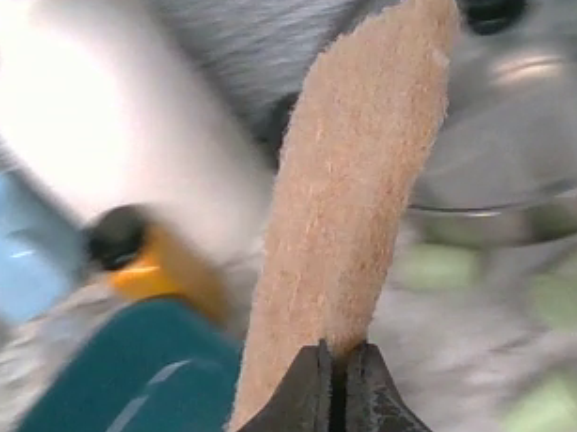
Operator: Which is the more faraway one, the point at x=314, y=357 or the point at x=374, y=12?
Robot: the point at x=374, y=12
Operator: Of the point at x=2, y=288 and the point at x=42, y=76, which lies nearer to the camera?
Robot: the point at x=42, y=76
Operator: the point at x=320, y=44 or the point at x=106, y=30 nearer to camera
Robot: the point at x=106, y=30
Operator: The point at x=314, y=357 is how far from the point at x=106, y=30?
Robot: approx. 0.370 m
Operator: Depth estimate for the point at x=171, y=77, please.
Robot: approx. 0.490 m
